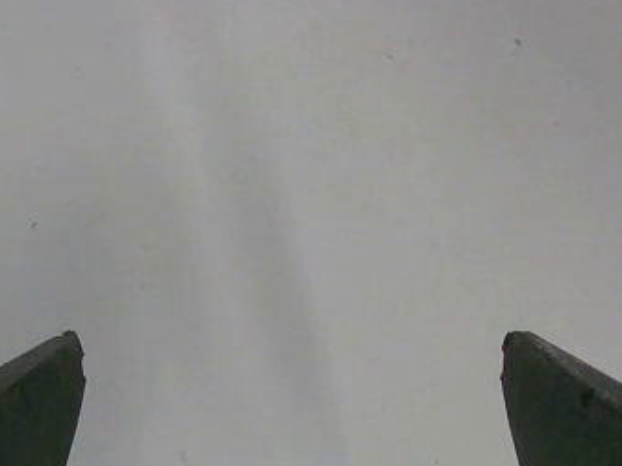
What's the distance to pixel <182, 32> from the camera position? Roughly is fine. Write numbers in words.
Three hundred fifty millimetres.

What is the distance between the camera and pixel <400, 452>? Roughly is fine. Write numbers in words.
Three hundred thirty-eight millimetres.

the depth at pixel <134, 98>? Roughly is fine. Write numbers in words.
Three hundred forty-one millimetres.

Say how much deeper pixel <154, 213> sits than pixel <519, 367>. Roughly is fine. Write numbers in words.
One hundred ninety-seven millimetres.

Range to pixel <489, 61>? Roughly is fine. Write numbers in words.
Three hundred seventy-six millimetres.

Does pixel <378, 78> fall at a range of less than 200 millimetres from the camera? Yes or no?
No.

